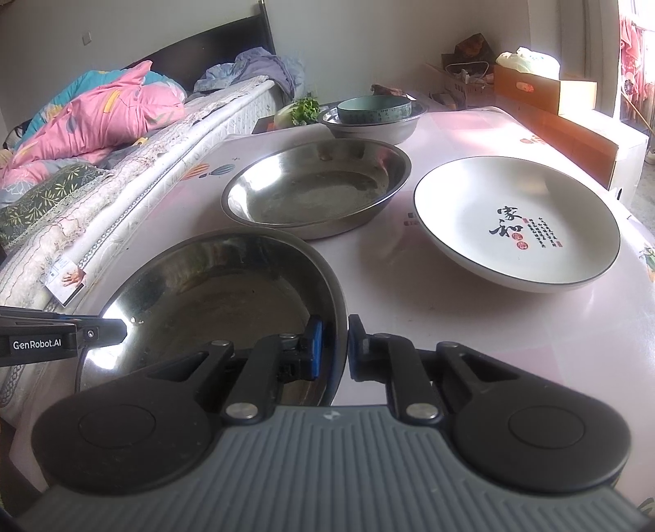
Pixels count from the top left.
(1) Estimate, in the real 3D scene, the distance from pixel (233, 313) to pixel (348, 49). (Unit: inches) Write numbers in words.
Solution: seventy-five inches
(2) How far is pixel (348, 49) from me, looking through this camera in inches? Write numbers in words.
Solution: sixty-two inches
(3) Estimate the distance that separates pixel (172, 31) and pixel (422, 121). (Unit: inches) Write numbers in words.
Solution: seventy-eight inches
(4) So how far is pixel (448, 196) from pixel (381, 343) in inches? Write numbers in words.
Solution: eight inches
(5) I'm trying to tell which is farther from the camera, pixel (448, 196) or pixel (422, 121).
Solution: pixel (422, 121)
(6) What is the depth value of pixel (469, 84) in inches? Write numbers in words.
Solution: fifty-two inches
